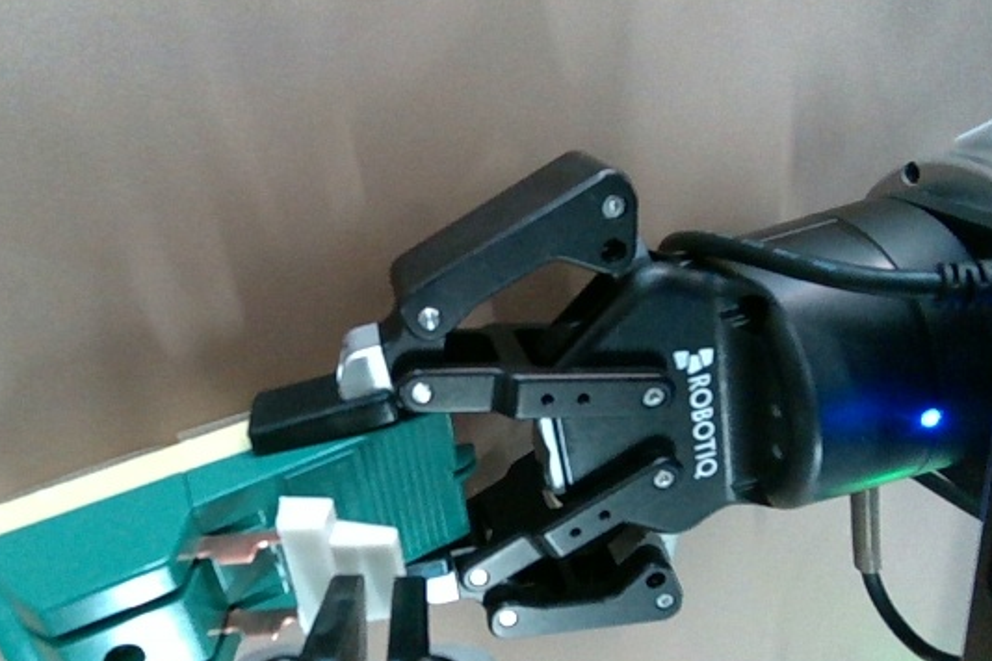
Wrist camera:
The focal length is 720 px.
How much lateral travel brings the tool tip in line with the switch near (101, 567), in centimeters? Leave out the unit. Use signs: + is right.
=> -5.6
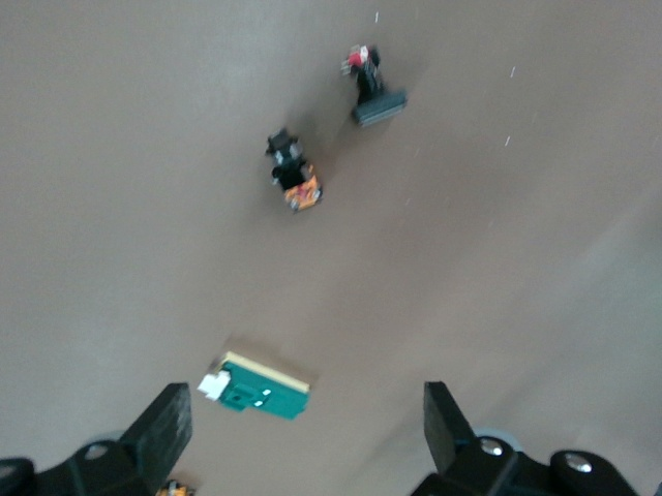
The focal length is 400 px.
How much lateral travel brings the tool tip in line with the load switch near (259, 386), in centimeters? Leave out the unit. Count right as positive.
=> -7.7
